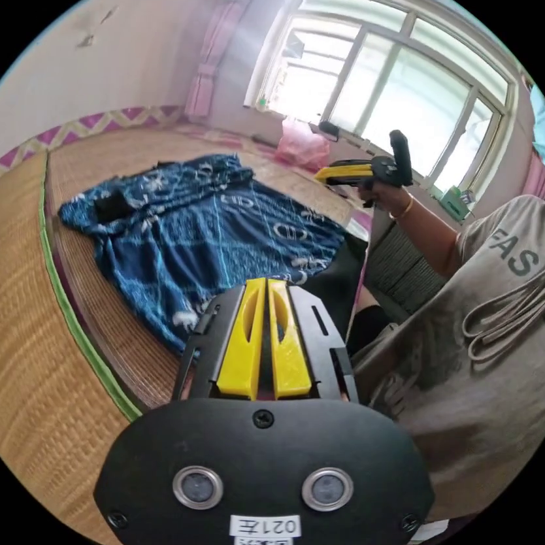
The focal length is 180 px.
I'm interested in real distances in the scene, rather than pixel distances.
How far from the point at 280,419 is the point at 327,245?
49.7 centimetres

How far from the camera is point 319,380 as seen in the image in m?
0.06

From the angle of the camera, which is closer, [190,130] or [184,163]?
[184,163]

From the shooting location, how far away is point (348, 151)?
1.25 meters

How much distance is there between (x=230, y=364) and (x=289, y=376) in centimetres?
2.4

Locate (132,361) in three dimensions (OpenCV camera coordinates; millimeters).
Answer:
(-186, 116, 183)

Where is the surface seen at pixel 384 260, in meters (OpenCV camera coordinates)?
(0.999, -0.114, 1.461)

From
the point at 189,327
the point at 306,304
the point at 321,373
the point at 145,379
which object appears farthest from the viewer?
the point at 189,327

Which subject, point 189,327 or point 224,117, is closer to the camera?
point 189,327

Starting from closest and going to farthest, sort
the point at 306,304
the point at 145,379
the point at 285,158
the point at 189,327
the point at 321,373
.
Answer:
the point at 321,373
the point at 306,304
the point at 145,379
the point at 189,327
the point at 285,158

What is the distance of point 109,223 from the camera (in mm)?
294

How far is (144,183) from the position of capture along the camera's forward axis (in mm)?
410

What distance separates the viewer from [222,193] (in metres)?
0.53

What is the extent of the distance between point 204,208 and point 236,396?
1.518ft

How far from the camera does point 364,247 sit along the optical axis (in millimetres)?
573

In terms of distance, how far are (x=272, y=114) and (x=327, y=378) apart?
1960 millimetres

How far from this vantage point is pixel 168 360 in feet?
0.67

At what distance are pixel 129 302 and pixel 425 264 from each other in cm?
187.6

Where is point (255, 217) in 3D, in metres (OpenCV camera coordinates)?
(-0.047, -0.151, 0.487)

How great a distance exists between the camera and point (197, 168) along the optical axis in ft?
1.80

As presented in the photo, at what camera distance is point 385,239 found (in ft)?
4.51

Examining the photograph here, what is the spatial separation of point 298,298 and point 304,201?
665mm
